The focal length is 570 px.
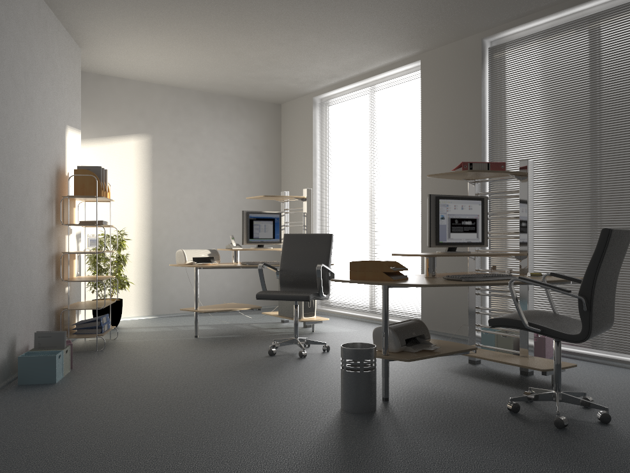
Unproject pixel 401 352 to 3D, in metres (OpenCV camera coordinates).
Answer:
(0.55, 0.73, 3.55)

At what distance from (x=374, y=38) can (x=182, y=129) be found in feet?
9.95

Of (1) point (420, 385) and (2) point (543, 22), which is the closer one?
(1) point (420, 385)

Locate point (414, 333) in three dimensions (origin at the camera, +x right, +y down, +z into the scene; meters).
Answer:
(0.65, 0.63, 3.69)

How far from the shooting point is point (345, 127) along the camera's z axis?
23.8 feet

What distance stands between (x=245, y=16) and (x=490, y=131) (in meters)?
2.54

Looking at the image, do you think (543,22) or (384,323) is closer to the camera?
(384,323)

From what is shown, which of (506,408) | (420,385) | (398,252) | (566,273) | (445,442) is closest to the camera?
(445,442)

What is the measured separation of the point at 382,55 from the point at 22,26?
11.6ft

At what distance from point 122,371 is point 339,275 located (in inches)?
141

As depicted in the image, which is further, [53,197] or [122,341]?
[122,341]

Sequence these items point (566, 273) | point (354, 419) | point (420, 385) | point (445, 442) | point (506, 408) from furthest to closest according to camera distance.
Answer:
point (566, 273) → point (420, 385) → point (506, 408) → point (354, 419) → point (445, 442)

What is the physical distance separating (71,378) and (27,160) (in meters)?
1.70

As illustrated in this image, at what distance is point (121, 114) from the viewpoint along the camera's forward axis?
7018mm

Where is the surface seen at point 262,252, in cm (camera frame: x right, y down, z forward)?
(-76, 23, 818)

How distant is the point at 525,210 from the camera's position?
162 inches

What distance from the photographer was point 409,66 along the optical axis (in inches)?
249

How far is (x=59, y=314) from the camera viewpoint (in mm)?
5196

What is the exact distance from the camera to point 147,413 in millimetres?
3225

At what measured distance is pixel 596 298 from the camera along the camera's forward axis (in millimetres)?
2921

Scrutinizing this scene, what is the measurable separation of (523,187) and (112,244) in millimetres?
4657

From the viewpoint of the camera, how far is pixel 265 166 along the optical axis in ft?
27.0

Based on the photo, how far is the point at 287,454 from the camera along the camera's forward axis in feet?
8.57
